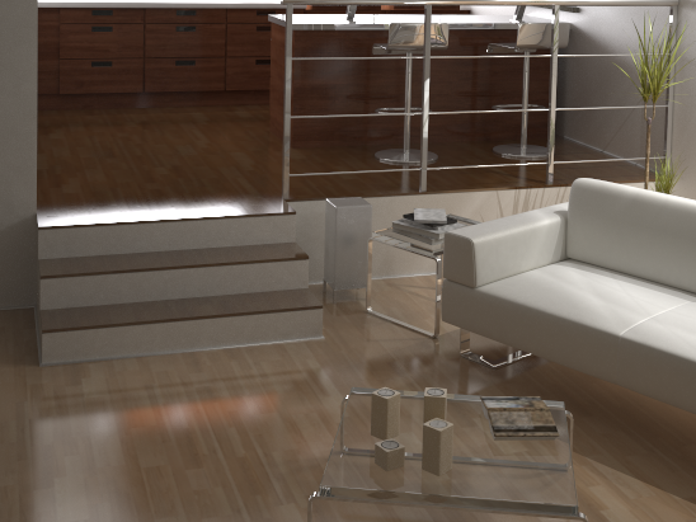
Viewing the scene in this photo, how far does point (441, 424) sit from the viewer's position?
3454mm

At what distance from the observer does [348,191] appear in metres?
5.96

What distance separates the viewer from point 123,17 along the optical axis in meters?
8.12

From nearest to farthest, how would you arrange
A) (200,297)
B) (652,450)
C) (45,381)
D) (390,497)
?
1. (390,497)
2. (652,450)
3. (45,381)
4. (200,297)

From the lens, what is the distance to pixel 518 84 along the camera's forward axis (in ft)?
24.2

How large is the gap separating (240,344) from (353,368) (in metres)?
0.55

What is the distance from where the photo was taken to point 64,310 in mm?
5036

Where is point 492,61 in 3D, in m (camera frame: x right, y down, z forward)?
(0.96, -1.30, 7.27)

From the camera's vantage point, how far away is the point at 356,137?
23.4 ft

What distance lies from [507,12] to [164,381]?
4.66 meters

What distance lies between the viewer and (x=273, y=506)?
12.5 ft

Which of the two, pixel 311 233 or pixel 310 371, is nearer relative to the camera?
pixel 310 371

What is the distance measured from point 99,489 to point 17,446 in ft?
1.51

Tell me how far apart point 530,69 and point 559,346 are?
11.1 feet

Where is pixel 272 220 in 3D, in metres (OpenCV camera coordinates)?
(-0.37, -0.20, 5.50)

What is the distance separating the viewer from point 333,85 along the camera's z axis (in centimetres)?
699

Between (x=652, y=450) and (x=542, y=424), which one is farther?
(x=652, y=450)

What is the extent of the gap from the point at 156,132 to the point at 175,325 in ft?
9.03

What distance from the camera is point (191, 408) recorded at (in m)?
4.48

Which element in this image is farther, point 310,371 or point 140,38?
point 140,38

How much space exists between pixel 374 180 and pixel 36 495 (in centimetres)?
286

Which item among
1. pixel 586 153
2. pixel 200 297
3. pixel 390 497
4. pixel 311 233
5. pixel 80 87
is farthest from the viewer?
pixel 80 87

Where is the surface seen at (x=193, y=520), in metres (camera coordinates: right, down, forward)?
(-0.47, 0.77, 3.72)
